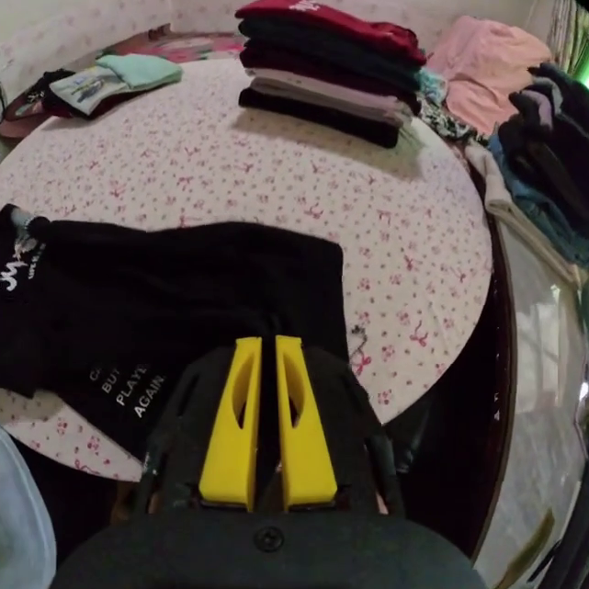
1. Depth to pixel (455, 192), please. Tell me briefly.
Estimated at 46.3 cm.
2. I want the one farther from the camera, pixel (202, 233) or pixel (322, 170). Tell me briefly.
Pixel (322, 170).
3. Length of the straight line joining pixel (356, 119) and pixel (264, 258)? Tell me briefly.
~39.5 cm
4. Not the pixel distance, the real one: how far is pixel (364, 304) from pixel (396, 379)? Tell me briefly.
Somewhere around 8.9 cm.
